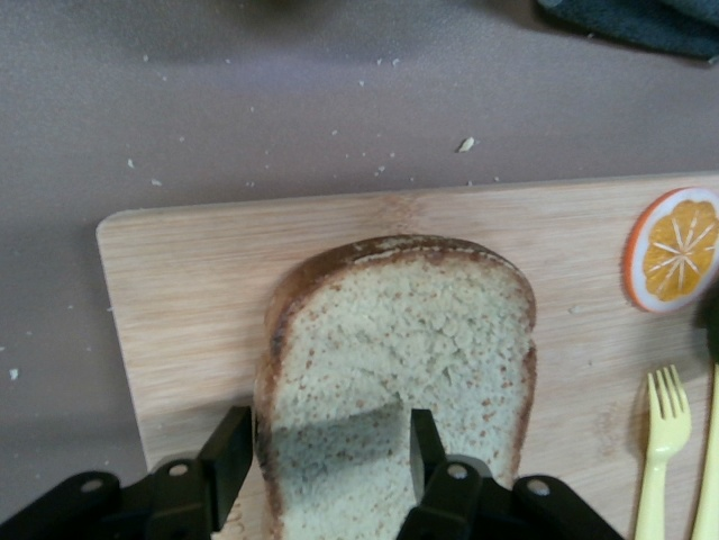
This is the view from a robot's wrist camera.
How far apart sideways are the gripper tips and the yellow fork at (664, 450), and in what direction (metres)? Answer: right: 0.17
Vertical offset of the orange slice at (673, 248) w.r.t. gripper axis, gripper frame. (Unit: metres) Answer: up: 0.07
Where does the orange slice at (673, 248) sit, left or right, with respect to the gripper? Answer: right
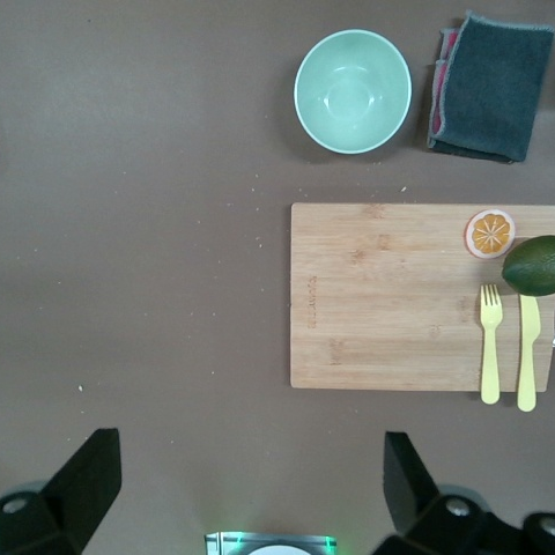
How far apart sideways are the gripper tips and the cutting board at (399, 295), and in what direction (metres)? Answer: right: 0.15
